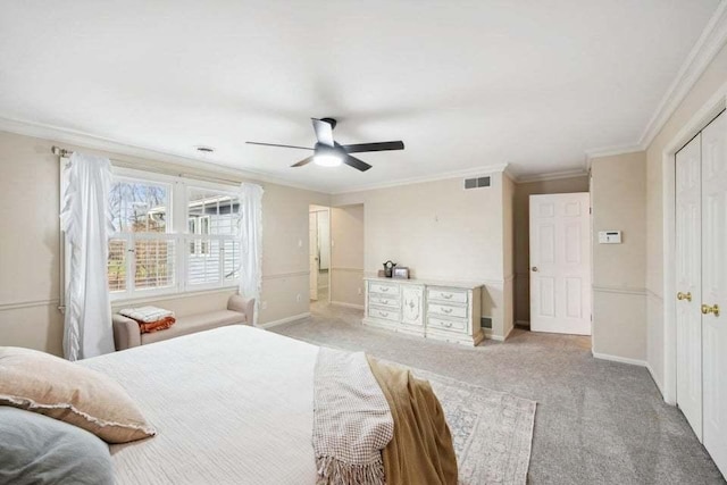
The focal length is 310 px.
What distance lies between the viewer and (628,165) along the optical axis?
11.4 feet

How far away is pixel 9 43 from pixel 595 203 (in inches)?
205

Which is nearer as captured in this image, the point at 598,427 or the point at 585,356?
the point at 598,427

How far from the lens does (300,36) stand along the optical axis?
1.67m

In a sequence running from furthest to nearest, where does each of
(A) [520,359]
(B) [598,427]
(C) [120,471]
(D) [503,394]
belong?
(A) [520,359] → (D) [503,394] → (B) [598,427] → (C) [120,471]

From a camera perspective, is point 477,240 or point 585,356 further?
point 477,240

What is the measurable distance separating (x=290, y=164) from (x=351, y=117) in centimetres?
182

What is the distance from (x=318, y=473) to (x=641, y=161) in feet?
14.3

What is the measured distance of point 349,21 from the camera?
5.11 ft

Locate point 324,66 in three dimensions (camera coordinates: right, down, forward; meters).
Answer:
(-0.25, -1.12, 1.94)

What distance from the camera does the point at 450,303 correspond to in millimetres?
4270

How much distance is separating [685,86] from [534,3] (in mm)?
1515

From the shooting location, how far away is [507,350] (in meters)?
3.89

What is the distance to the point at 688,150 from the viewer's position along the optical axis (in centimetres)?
230

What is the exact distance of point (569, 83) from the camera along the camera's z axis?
2.13m

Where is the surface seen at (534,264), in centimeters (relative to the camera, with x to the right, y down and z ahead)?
(265, 33, 473)

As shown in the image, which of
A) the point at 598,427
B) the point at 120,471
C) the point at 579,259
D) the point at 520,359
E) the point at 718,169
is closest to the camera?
the point at 120,471

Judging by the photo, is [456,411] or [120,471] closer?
[120,471]

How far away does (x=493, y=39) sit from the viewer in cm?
168

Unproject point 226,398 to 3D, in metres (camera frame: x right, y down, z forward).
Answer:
(-0.66, 0.76, 1.48)

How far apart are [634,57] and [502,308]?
3221mm

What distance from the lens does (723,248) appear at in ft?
5.92

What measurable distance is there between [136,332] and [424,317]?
11.5 ft
